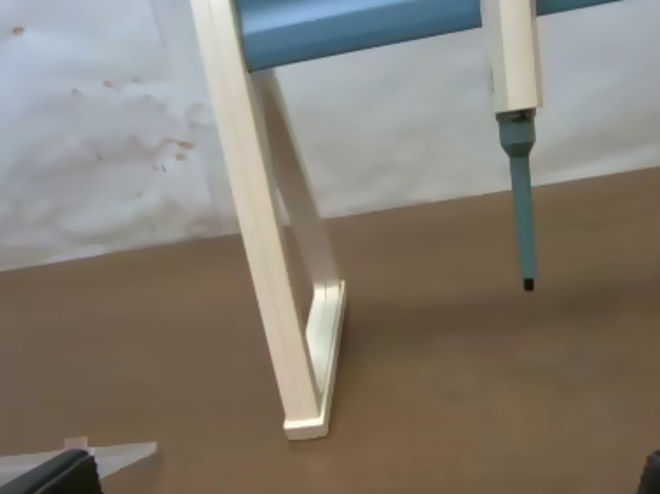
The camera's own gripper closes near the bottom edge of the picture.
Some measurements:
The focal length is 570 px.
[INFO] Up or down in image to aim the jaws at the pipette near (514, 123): up
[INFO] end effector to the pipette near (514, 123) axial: 8.2 inches
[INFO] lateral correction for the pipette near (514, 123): right 2.6 inches
